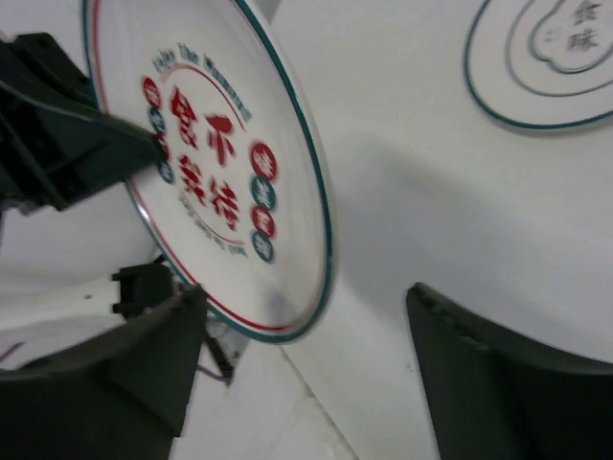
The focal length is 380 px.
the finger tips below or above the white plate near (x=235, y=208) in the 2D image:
below
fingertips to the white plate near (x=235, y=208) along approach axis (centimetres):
4.6
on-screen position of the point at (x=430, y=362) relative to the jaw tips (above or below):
below
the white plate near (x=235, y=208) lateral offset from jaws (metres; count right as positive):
-0.034
